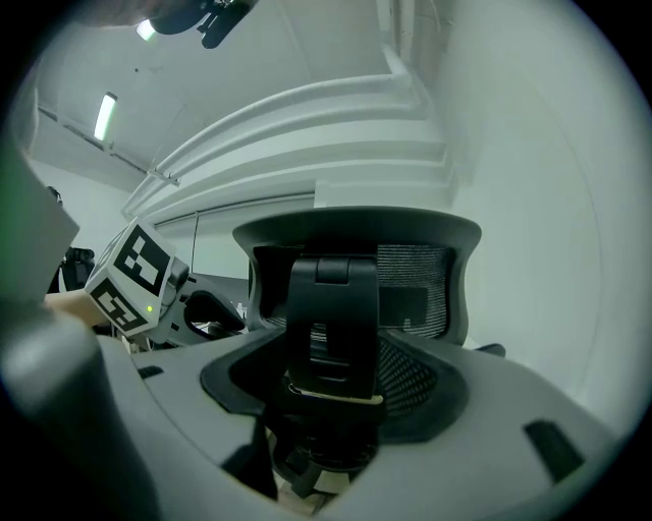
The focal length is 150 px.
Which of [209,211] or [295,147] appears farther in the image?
[209,211]

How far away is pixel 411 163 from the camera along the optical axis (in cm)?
101.0

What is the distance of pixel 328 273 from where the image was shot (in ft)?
0.339

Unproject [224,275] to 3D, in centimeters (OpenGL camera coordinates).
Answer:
(-111.4, -18.0, -147.5)

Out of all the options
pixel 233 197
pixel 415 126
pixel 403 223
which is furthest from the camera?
pixel 233 197

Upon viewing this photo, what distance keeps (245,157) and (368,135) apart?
1.043 meters

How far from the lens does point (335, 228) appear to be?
0.111 m

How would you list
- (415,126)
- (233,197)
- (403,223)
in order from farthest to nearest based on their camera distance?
(233,197) → (415,126) → (403,223)

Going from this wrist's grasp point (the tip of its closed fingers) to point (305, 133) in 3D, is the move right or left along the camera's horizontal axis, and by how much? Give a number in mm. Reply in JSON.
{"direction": "left", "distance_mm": 172}

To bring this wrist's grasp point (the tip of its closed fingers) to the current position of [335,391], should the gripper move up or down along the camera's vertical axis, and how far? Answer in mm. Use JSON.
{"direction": "down", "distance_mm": 48}

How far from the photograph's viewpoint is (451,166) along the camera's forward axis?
2.807 feet

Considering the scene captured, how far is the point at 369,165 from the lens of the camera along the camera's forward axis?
1.067 meters

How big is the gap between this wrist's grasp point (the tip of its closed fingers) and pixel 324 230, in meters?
0.074

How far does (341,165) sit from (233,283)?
58.08 inches

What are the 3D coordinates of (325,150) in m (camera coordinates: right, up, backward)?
(-0.018, 0.827, -1.027)

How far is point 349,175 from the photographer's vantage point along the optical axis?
112.5cm

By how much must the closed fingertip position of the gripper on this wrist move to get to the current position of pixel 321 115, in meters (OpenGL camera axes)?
(-0.032, 0.921, -0.624)

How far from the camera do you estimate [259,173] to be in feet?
4.091

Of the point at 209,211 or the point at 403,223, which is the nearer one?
the point at 403,223

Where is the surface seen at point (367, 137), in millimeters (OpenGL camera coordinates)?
(284, 874, -926)

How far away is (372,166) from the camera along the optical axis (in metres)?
1.066

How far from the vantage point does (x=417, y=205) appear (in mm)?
1023

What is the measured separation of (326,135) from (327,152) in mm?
125

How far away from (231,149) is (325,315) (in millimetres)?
1426

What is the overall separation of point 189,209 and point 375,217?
2447 millimetres

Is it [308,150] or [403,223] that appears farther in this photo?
[308,150]

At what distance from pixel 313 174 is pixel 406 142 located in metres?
0.761
